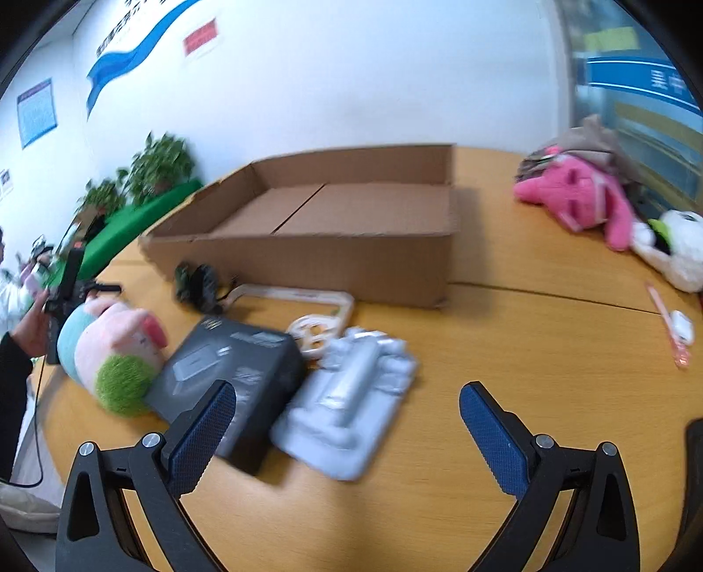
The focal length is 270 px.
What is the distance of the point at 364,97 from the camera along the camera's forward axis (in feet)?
2.407

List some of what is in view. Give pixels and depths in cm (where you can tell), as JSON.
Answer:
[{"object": "white plush", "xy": [677, 247]}, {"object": "cardboard box", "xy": [334, 260], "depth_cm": 22.6}, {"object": "pastel plush toy", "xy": [114, 352]}, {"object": "black carton", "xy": [237, 379], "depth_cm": 16.9}, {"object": "pink plush", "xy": [580, 198]}, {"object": "grey moulded tray", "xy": [352, 396], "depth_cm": 17.1}]

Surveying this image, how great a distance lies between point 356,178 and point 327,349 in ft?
1.271

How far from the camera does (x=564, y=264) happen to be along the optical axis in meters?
0.252

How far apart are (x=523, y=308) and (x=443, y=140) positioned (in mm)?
796

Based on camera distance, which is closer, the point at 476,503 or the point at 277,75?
the point at 476,503

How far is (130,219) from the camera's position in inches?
37.28

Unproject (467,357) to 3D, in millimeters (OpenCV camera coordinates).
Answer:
(94, 43, 196)

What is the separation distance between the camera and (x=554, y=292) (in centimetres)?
22.4

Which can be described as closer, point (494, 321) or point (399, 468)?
point (399, 468)

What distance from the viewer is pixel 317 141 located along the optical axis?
90.7 centimetres

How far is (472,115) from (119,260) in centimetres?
115.2

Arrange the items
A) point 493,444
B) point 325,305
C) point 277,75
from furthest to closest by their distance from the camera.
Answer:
point 277,75, point 325,305, point 493,444

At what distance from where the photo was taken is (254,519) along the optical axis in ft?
0.421

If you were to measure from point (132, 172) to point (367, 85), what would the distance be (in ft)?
4.119

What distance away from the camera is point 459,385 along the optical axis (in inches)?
7.12

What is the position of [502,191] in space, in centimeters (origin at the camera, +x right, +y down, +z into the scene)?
(29.0, -21.0, 41.5)

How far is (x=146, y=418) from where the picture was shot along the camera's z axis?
0.605 ft
